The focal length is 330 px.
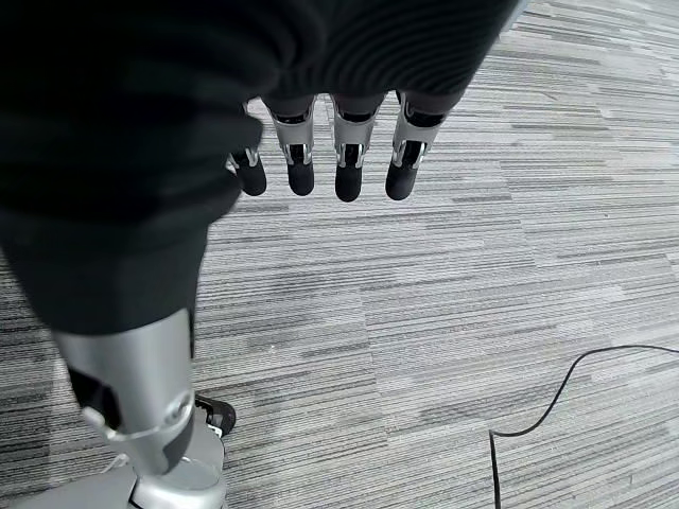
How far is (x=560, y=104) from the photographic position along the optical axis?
1003 millimetres

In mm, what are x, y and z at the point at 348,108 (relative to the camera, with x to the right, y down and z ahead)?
(11, -69, 143)

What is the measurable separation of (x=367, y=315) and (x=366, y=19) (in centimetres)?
61.6

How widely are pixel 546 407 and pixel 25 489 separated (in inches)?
35.27

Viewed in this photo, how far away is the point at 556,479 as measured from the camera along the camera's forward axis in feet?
2.042

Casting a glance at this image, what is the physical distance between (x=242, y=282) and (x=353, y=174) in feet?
1.553

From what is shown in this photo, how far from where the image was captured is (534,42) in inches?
41.90

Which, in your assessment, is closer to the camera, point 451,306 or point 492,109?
point 451,306

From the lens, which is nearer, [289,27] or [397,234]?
[289,27]

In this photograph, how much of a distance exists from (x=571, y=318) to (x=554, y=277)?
101 millimetres

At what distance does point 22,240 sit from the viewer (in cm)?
4.5

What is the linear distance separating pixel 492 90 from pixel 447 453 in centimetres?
95.2

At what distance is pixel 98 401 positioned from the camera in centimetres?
6.5

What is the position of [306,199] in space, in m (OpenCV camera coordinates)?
(-0.037, -0.153, 0.723)

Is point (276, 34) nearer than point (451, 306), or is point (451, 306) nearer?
point (276, 34)

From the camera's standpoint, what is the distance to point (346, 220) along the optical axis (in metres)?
0.728

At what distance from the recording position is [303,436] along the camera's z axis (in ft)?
1.860

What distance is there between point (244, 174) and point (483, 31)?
0.121 metres

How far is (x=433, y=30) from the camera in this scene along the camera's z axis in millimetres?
76

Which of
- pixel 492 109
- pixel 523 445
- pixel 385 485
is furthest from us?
pixel 492 109

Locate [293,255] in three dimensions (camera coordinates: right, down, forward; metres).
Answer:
(-0.060, -0.031, 0.675)

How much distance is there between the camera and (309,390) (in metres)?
0.592

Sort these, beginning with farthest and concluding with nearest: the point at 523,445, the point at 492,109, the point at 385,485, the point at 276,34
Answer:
the point at 492,109 → the point at 523,445 → the point at 385,485 → the point at 276,34
